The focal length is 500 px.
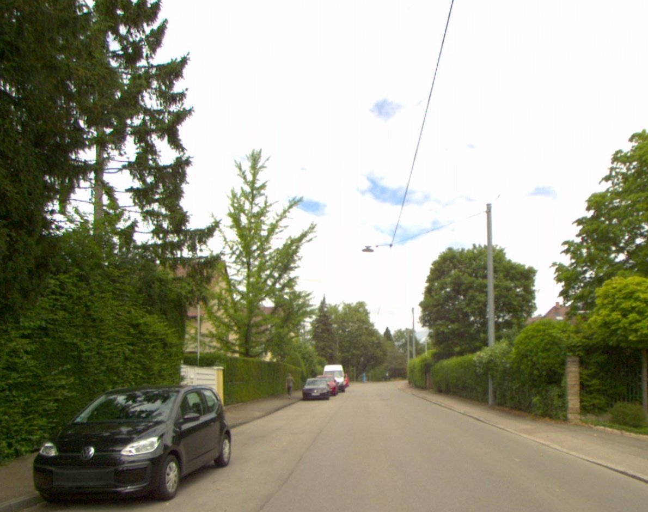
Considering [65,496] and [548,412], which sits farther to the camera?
[548,412]

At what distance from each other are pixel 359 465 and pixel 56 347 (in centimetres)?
629

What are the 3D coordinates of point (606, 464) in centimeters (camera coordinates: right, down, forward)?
(499, 355, 772)

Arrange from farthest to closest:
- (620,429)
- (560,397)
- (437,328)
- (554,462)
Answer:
(437,328)
(560,397)
(620,429)
(554,462)

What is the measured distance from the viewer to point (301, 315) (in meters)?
30.4

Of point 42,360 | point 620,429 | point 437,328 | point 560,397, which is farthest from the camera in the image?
point 437,328

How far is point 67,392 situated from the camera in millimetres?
10059

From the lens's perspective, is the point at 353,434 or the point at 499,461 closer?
the point at 499,461

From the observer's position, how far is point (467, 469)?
25.0 feet

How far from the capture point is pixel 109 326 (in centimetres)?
1179

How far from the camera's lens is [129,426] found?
7708 millimetres

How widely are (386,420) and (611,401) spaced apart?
7.17 m

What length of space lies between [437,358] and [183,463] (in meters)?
35.0

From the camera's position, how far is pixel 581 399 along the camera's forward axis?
13.6 meters

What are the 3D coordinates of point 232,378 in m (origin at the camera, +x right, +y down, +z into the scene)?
(-4.14, 5.61, 22.73)

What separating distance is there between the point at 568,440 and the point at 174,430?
8809mm

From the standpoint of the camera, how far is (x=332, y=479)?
24.6 ft

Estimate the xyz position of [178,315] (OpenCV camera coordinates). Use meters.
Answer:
(-4.45, 1.89, 15.88)

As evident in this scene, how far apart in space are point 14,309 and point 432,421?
12.4 metres

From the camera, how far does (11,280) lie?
8042 mm

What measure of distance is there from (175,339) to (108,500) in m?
9.74

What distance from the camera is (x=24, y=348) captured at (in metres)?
8.72
